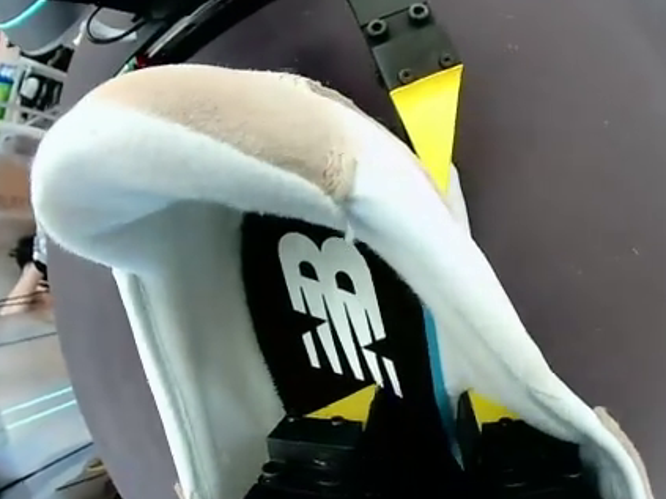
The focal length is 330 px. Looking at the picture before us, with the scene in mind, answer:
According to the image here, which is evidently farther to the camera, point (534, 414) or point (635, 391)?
point (635, 391)

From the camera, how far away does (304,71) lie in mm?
150

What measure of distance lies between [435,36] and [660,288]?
0.445ft

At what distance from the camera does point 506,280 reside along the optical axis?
0.381ft

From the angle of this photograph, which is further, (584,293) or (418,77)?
(584,293)

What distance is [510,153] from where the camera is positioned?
0.378ft

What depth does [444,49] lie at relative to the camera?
71 millimetres

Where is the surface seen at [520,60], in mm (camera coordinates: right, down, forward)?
(76, -87, 113)

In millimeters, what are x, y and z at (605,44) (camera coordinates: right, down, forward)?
(119, -104, 95)

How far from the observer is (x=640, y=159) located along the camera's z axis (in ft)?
0.303

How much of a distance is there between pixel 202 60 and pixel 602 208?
0.779ft

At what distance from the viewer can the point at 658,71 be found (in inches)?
3.30

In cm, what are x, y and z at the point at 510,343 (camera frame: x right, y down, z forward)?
(4.0, 2.2, 6.6)

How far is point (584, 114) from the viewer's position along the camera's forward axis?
0.102m

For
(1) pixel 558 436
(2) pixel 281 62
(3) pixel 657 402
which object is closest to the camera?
(1) pixel 558 436

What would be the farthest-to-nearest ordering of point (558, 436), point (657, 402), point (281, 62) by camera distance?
point (281, 62)
point (657, 402)
point (558, 436)

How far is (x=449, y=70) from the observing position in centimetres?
7.2

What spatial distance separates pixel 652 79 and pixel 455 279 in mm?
151

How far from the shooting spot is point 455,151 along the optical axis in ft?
0.406

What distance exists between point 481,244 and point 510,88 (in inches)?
2.76

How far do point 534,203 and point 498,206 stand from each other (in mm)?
15

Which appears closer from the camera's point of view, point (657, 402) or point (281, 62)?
point (657, 402)

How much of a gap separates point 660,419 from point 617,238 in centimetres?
9.8
